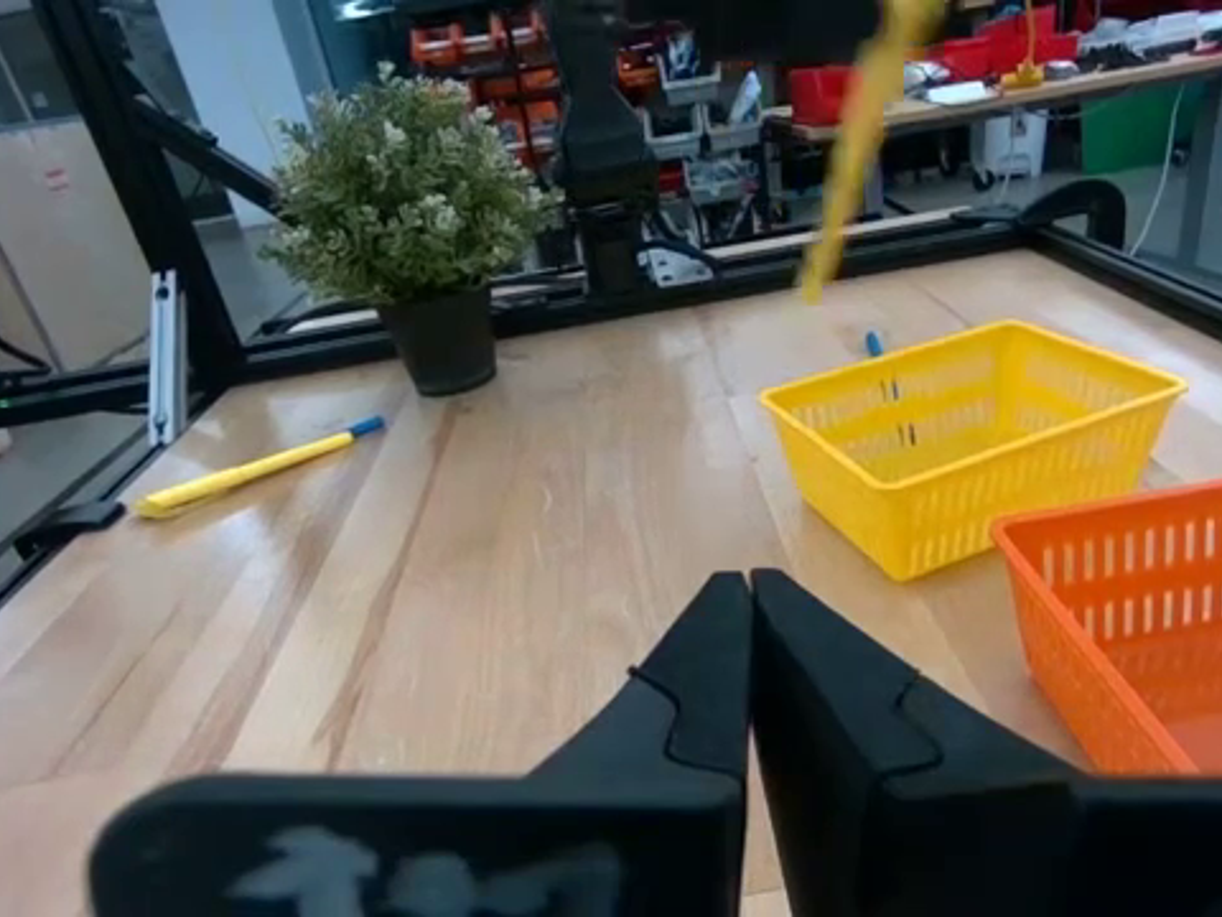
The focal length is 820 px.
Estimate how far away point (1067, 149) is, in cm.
448.8
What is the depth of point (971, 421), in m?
0.432
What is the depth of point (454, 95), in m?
0.554
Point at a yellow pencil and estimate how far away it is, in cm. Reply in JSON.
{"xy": [169, 500], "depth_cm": 50.6}
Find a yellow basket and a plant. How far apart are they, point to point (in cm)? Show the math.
Yellow basket: at (991, 424), depth ≈ 43.5 cm
Plant: at (413, 205), depth ≈ 52.5 cm
Gap in the image plane ≈ 36.5 cm
Depth gap = 52.5 − 43.5 = 9.0 cm
Straight-line distance = √(gap in the image plane² + depth gap²) = √(36.5² + 9.0²) = 37.6 cm
